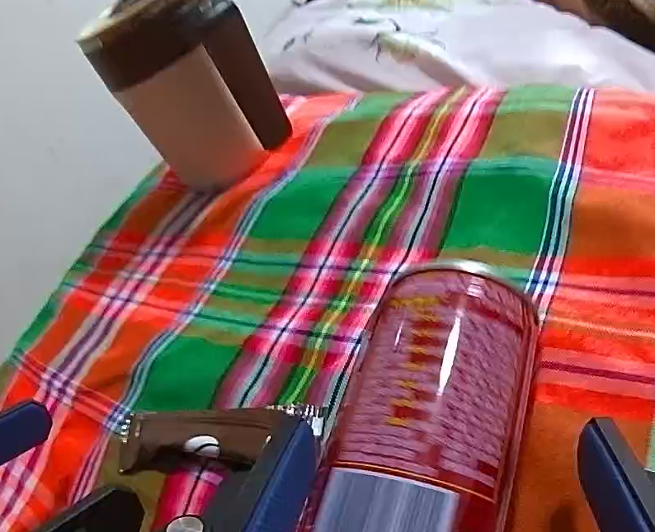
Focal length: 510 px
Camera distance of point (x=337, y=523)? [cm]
9.6

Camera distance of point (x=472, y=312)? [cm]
12.4

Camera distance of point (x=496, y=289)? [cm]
13.0

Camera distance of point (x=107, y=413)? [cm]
22.2

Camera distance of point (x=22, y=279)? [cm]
98.2

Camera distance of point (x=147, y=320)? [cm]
25.9

